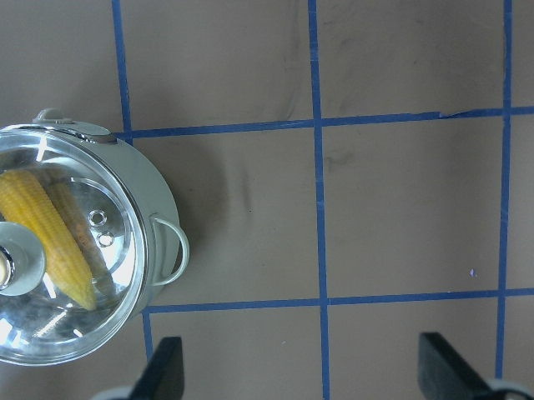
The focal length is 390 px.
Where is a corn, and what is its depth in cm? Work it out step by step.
Position in the image: (27, 206)
Opposite edges: (4, 173), (94, 309)
Size in the image = √((94 - 4)² + (309 - 173)²) = 163 px
Physical size ≈ 17.5 cm
Distance = focal length · physical size / size in the image = 390 · 17.5 / 163 = 41.9 cm
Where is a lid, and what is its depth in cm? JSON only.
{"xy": [73, 252], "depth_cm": 43.0}
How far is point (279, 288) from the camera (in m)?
0.52
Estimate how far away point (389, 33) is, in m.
0.47
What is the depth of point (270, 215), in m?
0.50
